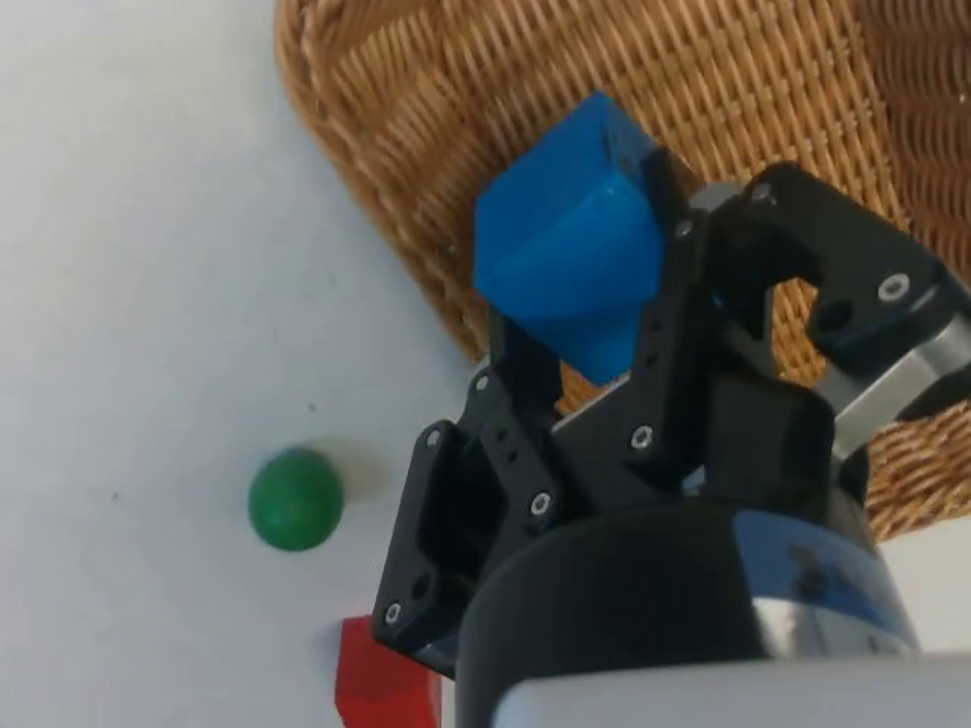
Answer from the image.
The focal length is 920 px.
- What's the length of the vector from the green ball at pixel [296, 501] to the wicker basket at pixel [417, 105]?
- It's about 0.19 m.
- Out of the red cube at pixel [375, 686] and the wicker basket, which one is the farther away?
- The more distant is the red cube.
